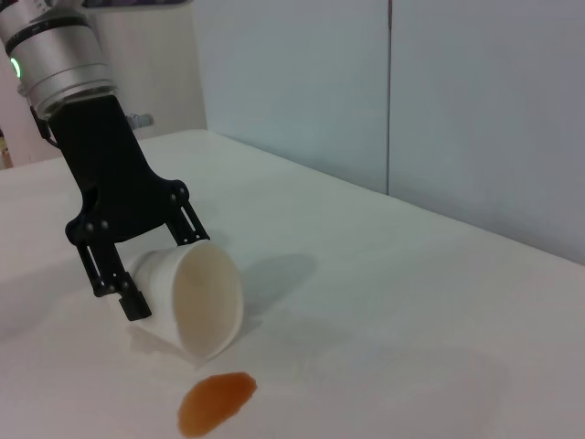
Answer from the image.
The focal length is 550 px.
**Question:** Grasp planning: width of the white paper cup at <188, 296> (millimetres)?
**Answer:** Around 67 mm across.

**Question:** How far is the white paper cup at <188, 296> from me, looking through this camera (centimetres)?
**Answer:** I'd say 37.4 cm.

